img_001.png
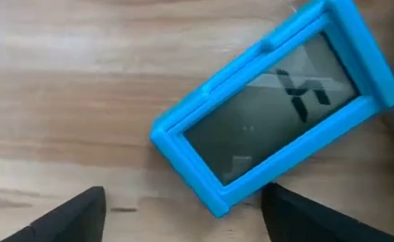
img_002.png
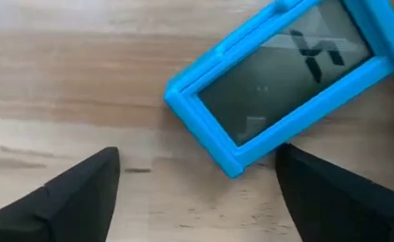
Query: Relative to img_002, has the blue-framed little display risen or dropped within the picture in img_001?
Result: dropped
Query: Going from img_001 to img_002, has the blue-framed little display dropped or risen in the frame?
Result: risen
